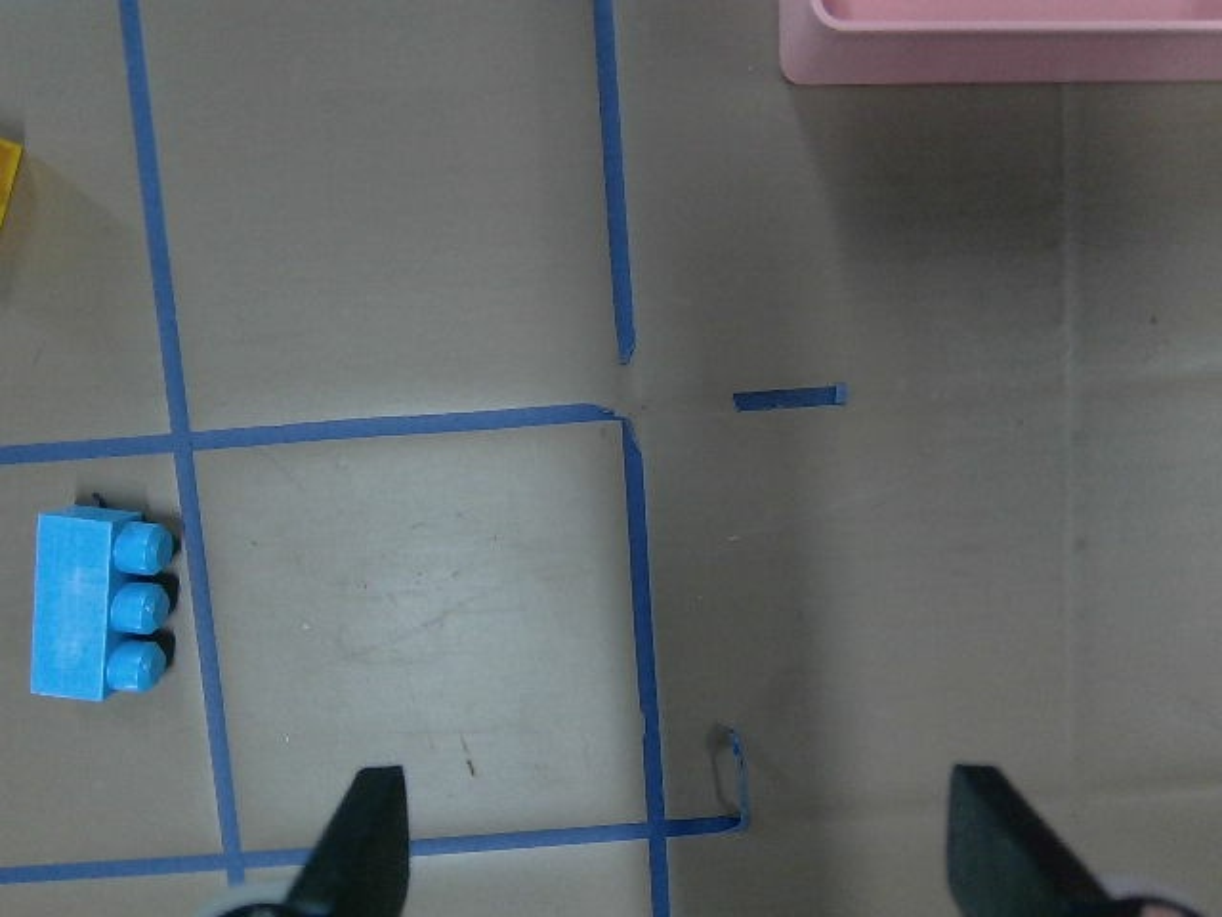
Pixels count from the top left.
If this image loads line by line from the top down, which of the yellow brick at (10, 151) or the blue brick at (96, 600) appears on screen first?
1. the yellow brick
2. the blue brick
1. the yellow brick
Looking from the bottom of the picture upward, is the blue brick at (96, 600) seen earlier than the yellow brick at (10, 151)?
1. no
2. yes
2. yes
